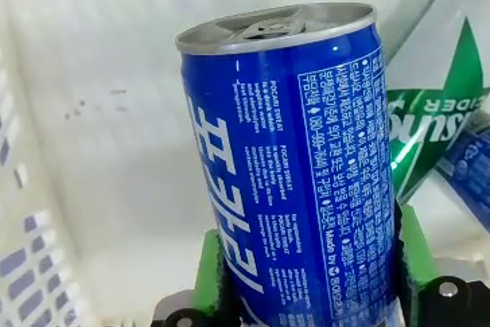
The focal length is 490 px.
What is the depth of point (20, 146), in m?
0.223
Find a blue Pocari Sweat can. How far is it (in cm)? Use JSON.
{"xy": [284, 84], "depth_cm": 10.1}
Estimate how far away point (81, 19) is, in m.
0.226
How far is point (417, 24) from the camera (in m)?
0.232
